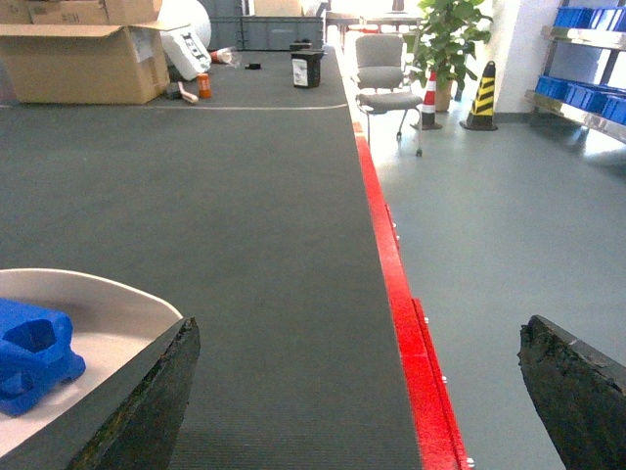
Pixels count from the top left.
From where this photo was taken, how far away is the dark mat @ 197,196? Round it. 0.77 metres
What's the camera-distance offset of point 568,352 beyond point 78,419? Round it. 0.03 metres
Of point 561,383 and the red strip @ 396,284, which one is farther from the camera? The red strip @ 396,284
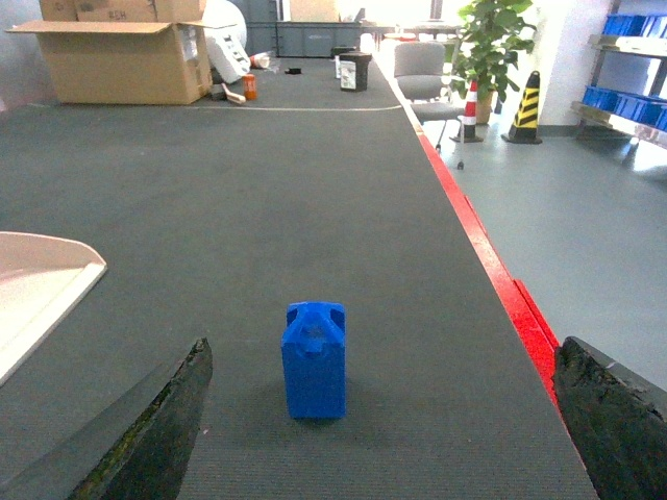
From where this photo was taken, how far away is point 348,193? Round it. 0.77 metres
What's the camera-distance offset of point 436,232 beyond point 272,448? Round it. 0.32 metres
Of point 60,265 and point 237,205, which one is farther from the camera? Point 237,205
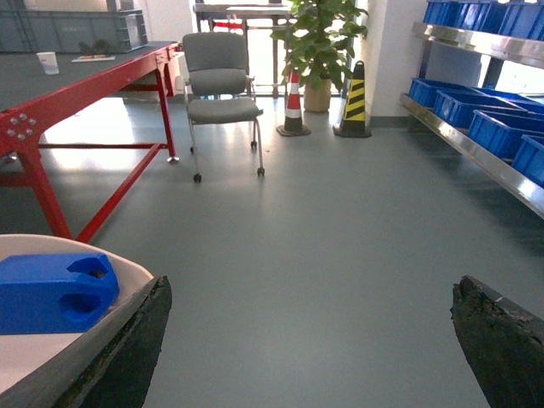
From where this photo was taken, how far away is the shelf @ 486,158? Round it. 1.95 metres
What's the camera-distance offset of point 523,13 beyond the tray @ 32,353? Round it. 1.54 metres
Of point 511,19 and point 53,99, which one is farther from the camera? Point 511,19
